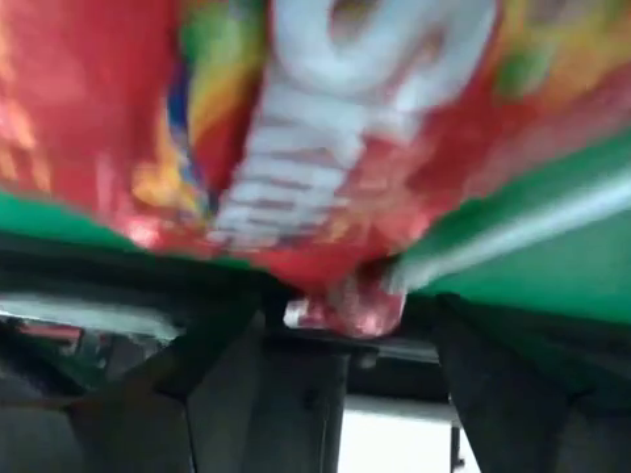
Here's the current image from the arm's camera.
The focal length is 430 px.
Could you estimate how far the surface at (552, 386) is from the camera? approx. 0.062 meters
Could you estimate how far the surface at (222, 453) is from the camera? approx. 0.073 meters
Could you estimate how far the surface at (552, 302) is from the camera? approx. 0.140 meters
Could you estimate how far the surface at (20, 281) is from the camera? approx. 0.125 meters
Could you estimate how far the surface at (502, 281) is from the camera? approx. 0.127 meters
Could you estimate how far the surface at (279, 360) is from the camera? approx. 0.121 meters
